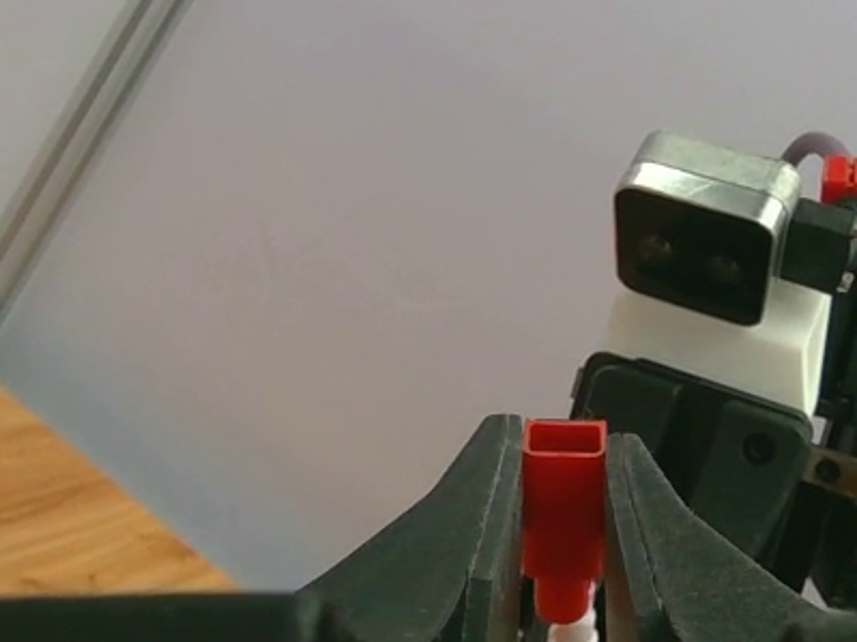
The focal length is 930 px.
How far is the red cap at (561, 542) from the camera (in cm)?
13.5
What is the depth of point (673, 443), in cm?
22.7
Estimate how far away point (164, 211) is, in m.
0.769
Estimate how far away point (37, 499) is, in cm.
63.0
